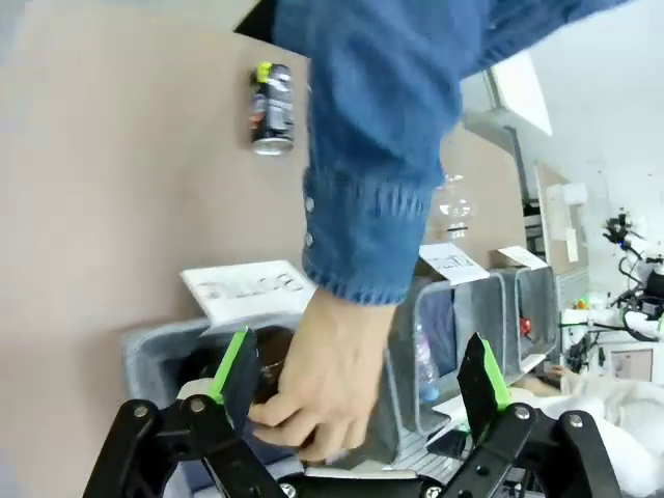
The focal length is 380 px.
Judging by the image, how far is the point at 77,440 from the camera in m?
0.28

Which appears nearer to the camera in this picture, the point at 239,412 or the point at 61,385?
the point at 239,412

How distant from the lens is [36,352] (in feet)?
0.89

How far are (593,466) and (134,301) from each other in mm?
385

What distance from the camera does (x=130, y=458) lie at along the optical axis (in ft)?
0.24

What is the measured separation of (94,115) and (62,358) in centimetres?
25.1

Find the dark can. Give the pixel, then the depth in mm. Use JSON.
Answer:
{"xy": [273, 104], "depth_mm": 415}

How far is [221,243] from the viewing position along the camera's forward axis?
16.97 inches

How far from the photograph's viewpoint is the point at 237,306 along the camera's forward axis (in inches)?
13.35

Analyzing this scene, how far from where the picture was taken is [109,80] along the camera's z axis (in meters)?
0.34

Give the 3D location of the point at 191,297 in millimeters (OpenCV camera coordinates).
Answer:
(-144, 44, 392)

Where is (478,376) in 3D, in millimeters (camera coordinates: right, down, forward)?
(53, 41, 117)

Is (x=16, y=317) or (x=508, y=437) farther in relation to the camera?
(x=16, y=317)

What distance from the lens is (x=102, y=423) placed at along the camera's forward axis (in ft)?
0.99

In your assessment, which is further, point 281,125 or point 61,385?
point 281,125

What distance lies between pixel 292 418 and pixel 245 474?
195 mm

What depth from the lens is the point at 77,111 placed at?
0.32m

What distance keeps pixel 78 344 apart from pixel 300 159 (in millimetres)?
382
